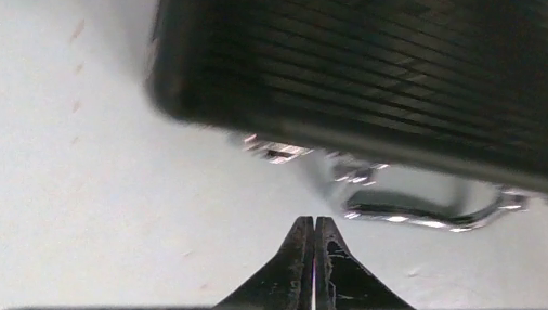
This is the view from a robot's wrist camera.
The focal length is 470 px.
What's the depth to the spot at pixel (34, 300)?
Around 0.211 m.

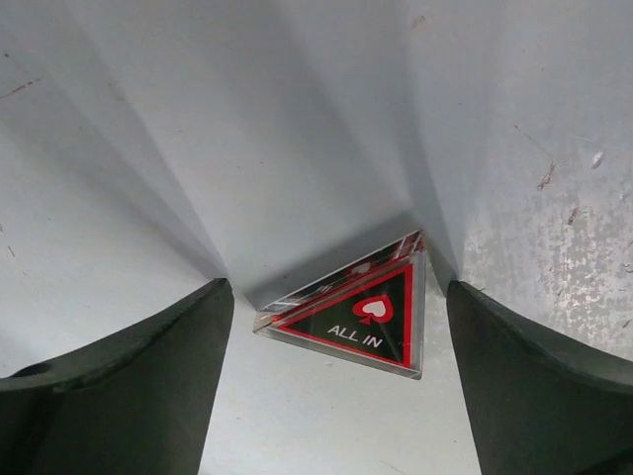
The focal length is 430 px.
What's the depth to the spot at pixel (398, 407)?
Around 0.202 m.

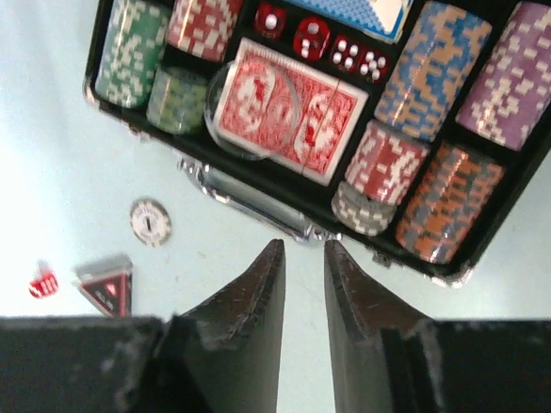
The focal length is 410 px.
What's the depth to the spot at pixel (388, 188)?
Around 0.235 m.

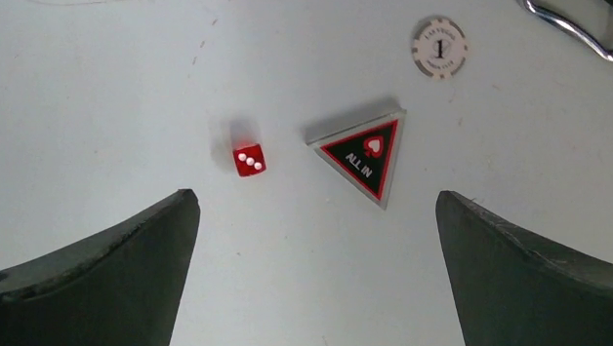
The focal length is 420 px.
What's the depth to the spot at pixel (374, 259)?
Around 0.300 m.

